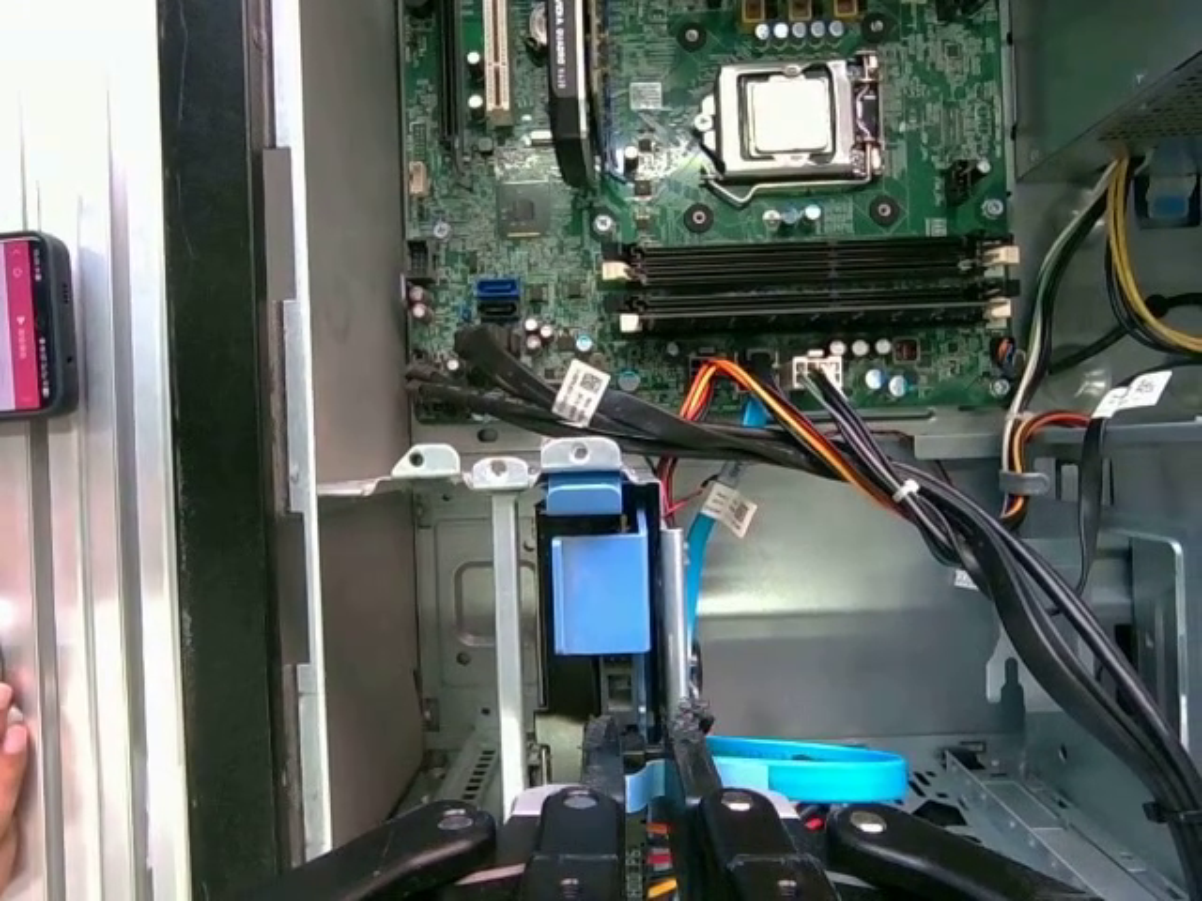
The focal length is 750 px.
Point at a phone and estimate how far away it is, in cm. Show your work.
Position in the image: (40, 374)
Opposite edges: (39, 233), (39, 415)
Apparent size = 415 - 233 = 182 px
True size ~ 7.8 cm
Distance from the camera = focal length * true size / apparent size = 750 * 7.8 / 182 = 32.1 cm
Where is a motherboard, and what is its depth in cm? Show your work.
Position in the image: (658, 186)
Opposite edges: (406, 206), (1007, 206)
Apparent size = 1007 - 406 = 601 px
True size ~ 24.3 cm
Distance from the camera = focal length * true size / apparent size = 750 * 24.3 / 601 = 30.3 cm
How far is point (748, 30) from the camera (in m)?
0.299
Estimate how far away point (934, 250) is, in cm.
29.2
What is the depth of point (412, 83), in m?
0.303
